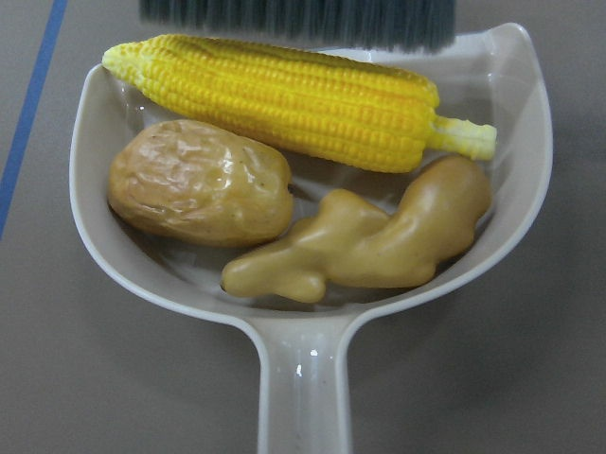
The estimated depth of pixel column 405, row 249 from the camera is 20.0 cm.
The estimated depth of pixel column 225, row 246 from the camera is 21.1 cm.
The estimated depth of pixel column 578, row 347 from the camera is 20.8 cm.
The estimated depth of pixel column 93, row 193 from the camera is 21.8 cm.
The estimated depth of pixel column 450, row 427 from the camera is 20.4 cm.
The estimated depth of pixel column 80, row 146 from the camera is 22.3 cm.
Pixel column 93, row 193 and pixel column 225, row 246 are 7.2 cm apart.
